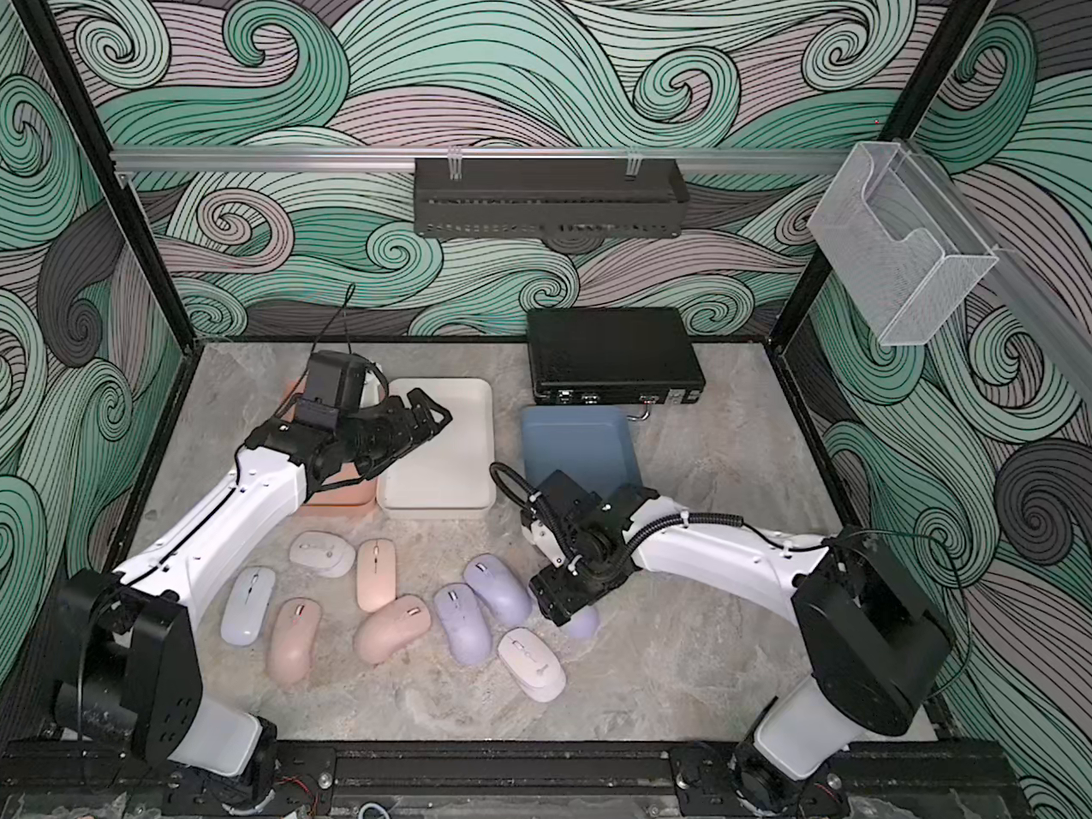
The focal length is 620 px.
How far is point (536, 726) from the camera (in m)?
0.79
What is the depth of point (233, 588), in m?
0.89
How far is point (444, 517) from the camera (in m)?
0.97
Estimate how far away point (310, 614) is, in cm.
87.3
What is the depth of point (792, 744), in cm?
60.0
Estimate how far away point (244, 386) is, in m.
1.17
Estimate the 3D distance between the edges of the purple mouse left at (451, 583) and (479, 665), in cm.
11.4
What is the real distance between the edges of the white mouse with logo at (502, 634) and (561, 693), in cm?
10.2
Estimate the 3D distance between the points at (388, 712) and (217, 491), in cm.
43.9
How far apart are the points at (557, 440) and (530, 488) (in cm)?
37.1
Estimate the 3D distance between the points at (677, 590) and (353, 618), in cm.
47.0
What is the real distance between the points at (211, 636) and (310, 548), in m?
0.17
